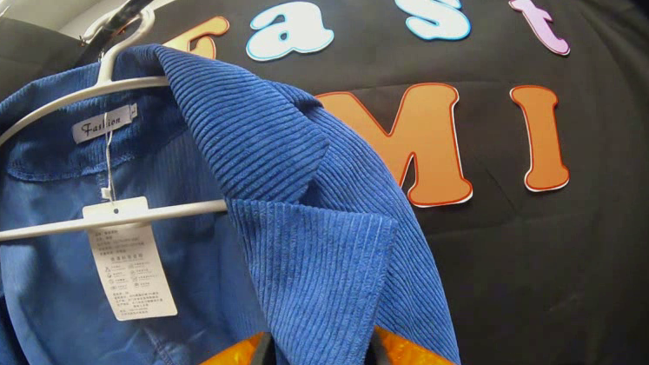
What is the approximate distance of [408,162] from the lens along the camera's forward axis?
59.7 centimetres

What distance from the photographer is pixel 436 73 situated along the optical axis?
1.971ft

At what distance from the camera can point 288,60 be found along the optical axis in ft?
2.116

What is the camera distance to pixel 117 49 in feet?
0.447

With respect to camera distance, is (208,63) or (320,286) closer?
(320,286)

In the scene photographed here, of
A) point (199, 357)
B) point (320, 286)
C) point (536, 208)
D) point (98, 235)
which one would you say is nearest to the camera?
point (320, 286)

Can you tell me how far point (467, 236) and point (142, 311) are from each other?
2.056 feet

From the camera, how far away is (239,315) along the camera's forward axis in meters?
0.160

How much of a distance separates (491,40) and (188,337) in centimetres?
92.6

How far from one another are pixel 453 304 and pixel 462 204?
0.915 feet

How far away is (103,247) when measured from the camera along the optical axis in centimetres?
13.3

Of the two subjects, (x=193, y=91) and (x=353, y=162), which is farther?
(x=353, y=162)

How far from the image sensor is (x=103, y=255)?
5.23 inches

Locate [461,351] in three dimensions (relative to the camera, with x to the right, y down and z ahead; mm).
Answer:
(393, 510, 567)

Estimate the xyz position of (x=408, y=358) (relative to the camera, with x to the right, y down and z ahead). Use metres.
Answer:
(0.037, 0.081, 0.090)

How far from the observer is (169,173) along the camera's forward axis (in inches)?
6.58

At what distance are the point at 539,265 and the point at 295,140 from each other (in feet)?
2.427

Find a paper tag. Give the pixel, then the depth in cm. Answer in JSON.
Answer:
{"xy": [129, 259], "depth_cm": 14.1}
